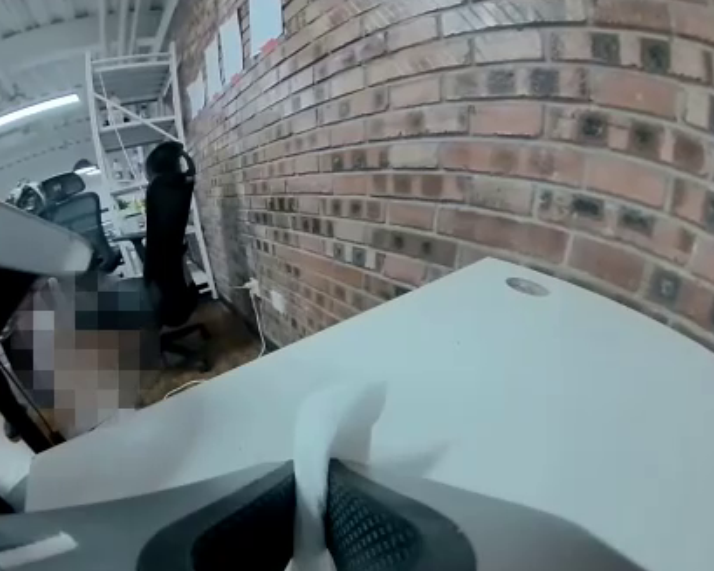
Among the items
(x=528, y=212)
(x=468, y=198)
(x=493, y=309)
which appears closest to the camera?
(x=493, y=309)

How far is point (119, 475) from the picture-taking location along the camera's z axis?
7.9cm

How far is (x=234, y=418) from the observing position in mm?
127

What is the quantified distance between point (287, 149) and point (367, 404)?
85.4 centimetres

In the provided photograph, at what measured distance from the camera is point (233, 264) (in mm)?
1476

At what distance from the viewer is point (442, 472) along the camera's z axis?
0.109 m

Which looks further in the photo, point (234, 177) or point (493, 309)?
point (234, 177)

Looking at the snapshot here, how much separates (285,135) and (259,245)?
50.2cm

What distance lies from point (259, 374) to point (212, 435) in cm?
5.4

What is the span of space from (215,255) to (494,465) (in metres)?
1.954

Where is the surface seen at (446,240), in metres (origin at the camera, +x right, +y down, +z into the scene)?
(0.171, -0.089, 0.511)

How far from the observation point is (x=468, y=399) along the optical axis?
0.154 metres

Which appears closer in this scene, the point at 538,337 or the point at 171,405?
the point at 171,405

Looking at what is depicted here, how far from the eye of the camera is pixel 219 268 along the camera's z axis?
172.9cm

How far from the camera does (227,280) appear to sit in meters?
1.640

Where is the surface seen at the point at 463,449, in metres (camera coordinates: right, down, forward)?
(0.060, 0.084, 0.121)

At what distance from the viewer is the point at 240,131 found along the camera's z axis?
3.214 feet

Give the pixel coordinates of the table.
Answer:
(590, 399)
